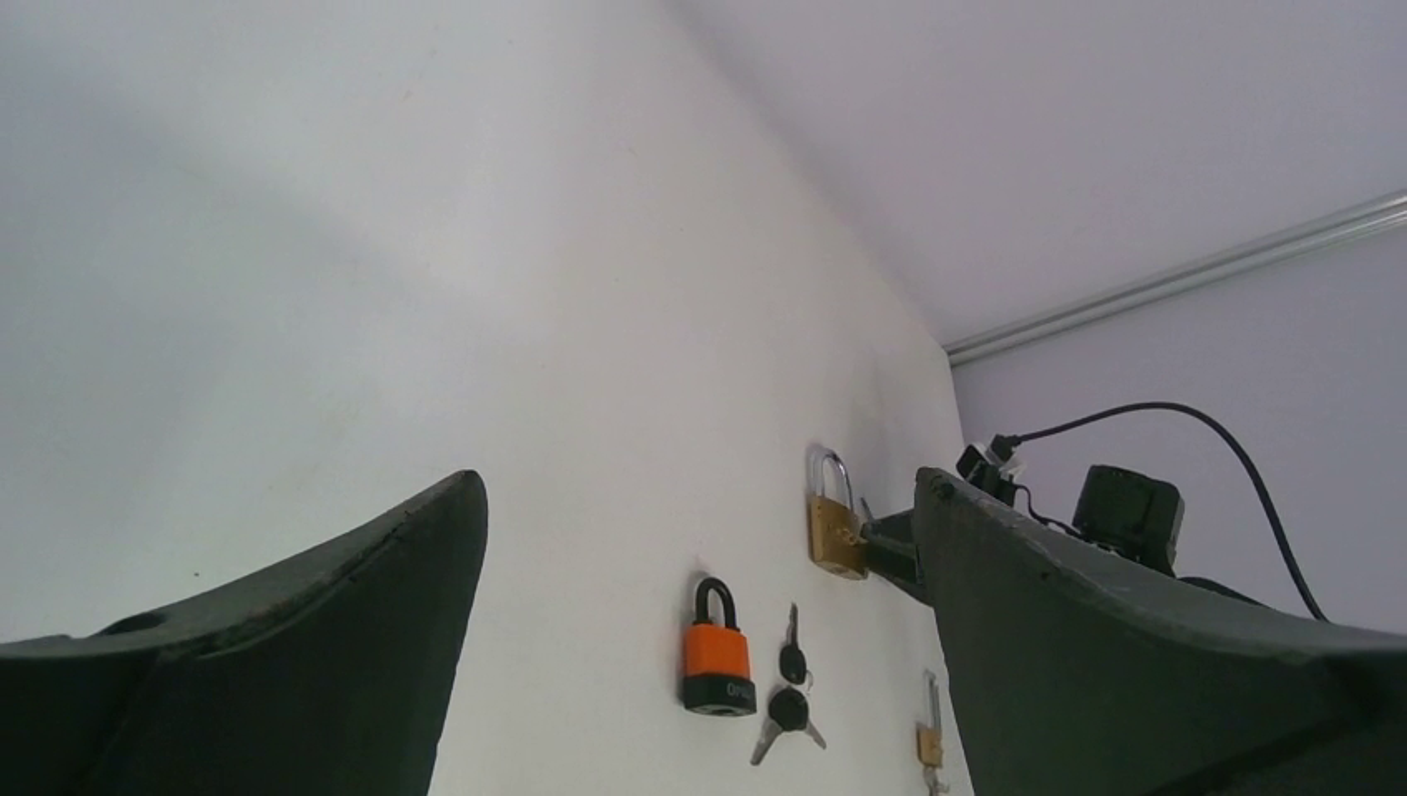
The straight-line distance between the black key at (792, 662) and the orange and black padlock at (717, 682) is 10.6 cm.
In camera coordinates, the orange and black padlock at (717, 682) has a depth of 36.3 cm.
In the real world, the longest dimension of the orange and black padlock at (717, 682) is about 7.4 cm.
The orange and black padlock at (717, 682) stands 2.4 cm high.
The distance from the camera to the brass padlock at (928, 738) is 58.5 cm.
